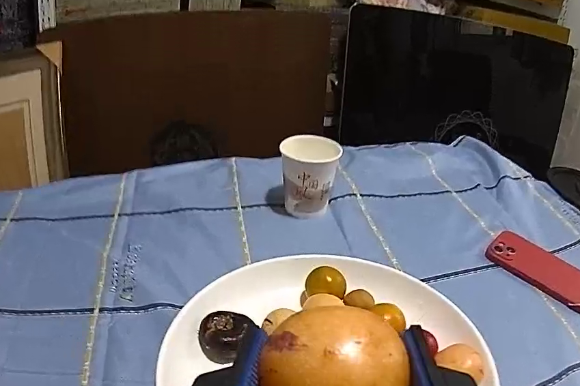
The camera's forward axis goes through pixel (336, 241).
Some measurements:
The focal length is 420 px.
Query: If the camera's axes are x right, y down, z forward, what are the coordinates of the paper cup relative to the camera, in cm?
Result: (-2.5, -5.7, 48.3)
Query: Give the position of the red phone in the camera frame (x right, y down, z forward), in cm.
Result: (25.4, 4.5, 46.6)
